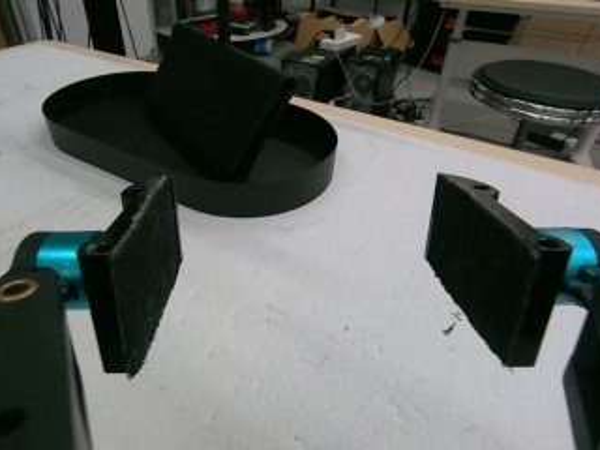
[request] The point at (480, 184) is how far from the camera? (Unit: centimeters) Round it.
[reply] 10
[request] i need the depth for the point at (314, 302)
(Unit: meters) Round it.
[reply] 0.24
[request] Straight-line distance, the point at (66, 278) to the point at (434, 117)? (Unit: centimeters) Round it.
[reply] 187
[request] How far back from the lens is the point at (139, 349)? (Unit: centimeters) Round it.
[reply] 8
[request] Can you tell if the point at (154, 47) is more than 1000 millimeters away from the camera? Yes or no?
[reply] Yes.
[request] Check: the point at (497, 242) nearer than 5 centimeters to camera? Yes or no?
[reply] No.
